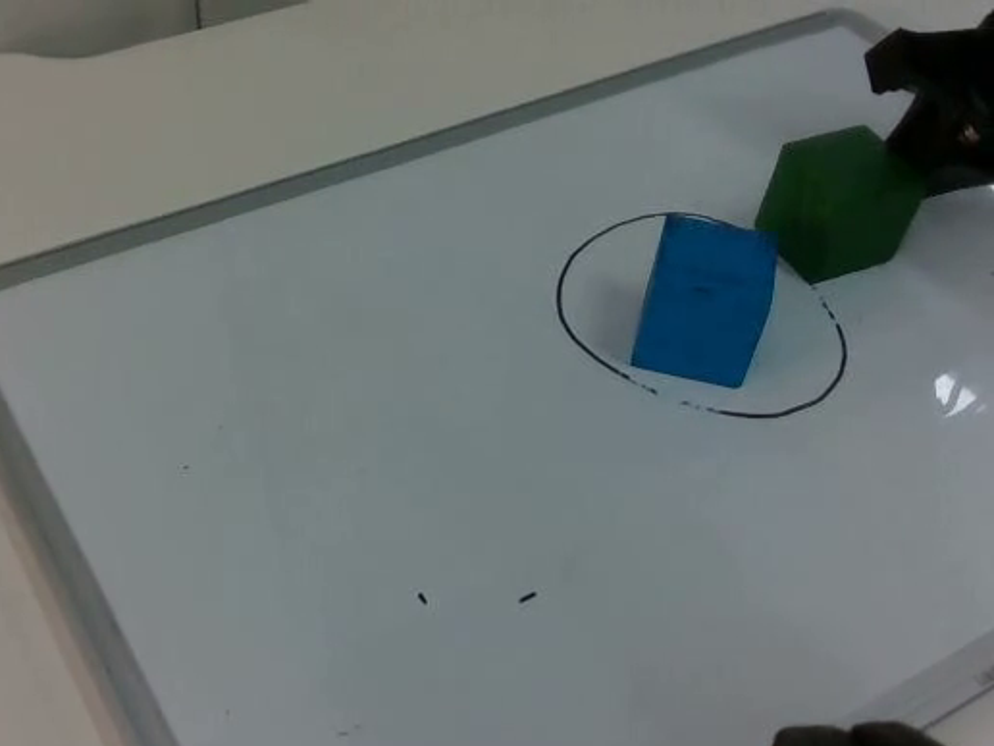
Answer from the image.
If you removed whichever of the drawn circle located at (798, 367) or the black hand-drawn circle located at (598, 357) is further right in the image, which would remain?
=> The black hand-drawn circle
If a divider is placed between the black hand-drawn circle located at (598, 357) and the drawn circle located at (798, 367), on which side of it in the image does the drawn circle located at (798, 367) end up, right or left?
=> Right
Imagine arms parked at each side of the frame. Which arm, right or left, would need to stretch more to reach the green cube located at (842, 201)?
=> Left
